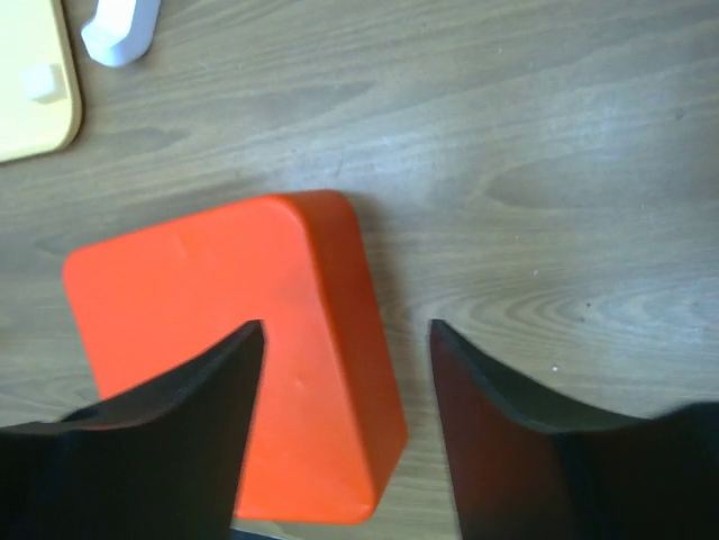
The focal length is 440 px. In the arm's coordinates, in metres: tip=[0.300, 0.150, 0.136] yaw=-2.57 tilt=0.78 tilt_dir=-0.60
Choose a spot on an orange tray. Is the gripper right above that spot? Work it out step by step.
Orange tray: at (155, 293)
Where the gripper would land: (426, 272)
Offset right in the image ≈ -0.142 m
Offset up in the image ≈ -0.008 m
Image right, in the arm's axes = (cos(yaw), sin(yaw)) = (cos(-2.57), sin(-2.57)) = (-0.841, -0.541)
Image up, in the arm's axes = (-sin(yaw), cos(yaw)) = (0.541, -0.841)
Move = offset right × image right + offset up × image up = -0.142 × (-0.841, -0.541) + (-0.008) × (0.541, -0.841) = (0.115, 0.084) m
Target = tip + move = (0.300, 0.150) + (0.115, 0.084) = (0.415, 0.234) m
Length of the move = √(0.115² + 0.084²) = 0.142 m
Lined up (within 0.02 m)? 0.142 ≥ 0.02, so no
